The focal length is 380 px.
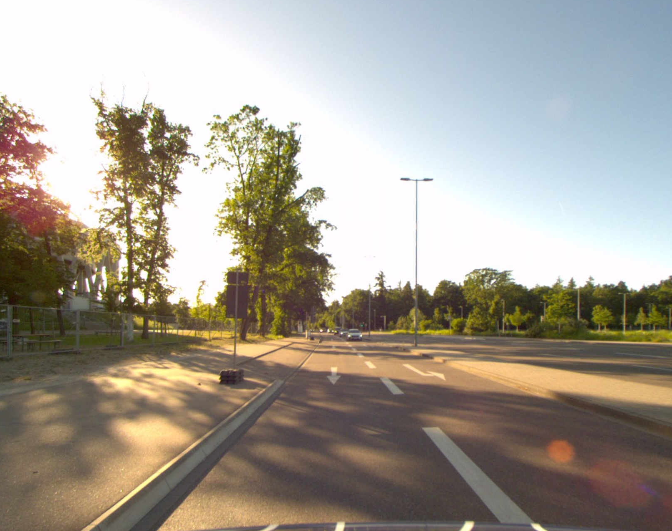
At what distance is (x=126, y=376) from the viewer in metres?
11.2

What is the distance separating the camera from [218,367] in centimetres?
1425

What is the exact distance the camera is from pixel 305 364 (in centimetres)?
1812

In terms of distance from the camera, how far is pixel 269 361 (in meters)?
18.3

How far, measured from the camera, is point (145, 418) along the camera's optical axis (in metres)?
6.28

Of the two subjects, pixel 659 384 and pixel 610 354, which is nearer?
pixel 659 384

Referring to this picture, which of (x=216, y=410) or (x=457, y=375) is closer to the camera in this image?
(x=216, y=410)

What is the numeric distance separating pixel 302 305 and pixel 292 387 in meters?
54.2

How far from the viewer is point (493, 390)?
908cm

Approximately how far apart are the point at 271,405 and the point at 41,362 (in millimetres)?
10843

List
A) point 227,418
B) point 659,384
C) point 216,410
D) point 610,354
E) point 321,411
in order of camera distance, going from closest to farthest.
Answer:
point 227,418 < point 216,410 < point 321,411 < point 659,384 < point 610,354

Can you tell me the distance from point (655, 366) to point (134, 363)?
64.5ft

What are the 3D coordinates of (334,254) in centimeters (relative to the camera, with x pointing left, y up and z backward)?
(15, 123, -4916)

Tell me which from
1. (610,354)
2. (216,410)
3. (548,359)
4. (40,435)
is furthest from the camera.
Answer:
(610,354)

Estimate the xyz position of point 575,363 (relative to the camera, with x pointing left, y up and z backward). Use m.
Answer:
(-9.55, -3.90, -14.57)

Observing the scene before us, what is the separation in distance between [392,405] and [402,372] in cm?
577

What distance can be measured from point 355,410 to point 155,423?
3681mm

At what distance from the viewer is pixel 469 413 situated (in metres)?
6.80

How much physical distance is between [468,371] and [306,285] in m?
53.5

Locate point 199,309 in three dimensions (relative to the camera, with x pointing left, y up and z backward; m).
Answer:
(19.42, -6.45, -54.15)

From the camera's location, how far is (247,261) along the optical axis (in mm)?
38863

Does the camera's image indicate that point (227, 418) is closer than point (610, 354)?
Yes

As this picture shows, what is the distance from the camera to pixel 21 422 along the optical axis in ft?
19.2
